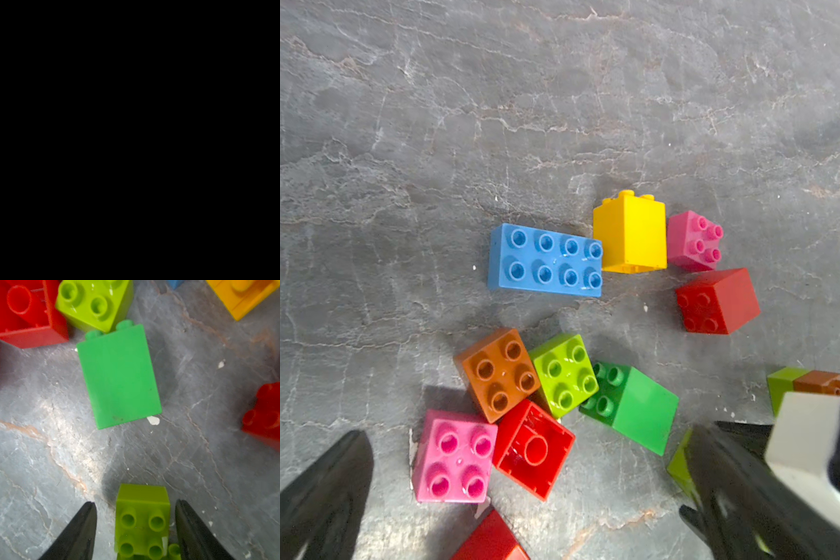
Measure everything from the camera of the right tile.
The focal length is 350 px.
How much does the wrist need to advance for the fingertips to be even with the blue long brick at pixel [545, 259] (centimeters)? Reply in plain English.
10.3 centimetres.
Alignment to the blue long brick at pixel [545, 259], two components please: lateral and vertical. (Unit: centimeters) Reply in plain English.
Approximately 1.1 centimetres to the right and 0.0 centimetres up.
